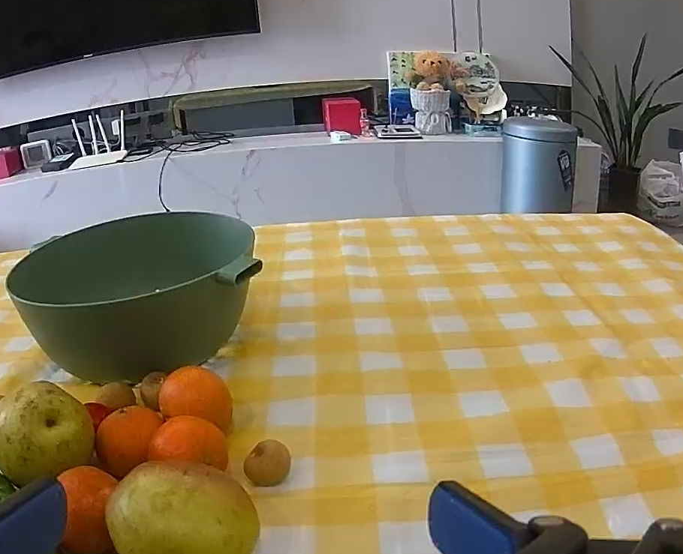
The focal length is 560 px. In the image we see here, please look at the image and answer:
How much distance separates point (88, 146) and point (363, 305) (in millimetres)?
1761

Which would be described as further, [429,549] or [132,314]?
[132,314]

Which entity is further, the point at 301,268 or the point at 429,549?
the point at 301,268

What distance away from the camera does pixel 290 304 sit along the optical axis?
487mm

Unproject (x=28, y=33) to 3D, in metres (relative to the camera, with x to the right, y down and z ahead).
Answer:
(-1.049, -0.906, 1.634)

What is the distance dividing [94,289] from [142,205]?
4.600 ft

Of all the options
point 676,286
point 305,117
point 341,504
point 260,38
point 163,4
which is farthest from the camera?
point 305,117

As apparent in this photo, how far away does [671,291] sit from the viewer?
19.56 inches

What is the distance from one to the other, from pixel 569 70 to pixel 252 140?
1.228 m

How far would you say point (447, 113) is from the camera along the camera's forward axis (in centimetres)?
187.6

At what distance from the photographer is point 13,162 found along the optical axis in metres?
1.847

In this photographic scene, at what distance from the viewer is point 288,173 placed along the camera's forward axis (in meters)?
1.785

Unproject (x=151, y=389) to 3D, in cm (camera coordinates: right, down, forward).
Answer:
(-12.0, 7.1, 33.9)

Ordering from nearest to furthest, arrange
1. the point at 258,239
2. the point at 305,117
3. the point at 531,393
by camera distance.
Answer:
the point at 531,393 < the point at 258,239 < the point at 305,117

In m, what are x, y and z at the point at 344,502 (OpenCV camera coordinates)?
(0.003, 0.114, 0.272)

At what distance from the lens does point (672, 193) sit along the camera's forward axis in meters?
1.866

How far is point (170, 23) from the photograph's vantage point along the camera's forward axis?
1.692 m

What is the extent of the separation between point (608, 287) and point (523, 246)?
12.2 centimetres

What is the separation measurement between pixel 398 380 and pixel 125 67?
6.040ft

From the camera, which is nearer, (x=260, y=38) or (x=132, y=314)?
(x=132, y=314)

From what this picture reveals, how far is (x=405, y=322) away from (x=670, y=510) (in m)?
0.255

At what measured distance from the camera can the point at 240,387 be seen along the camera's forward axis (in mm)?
370

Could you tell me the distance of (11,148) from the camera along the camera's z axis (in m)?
1.843
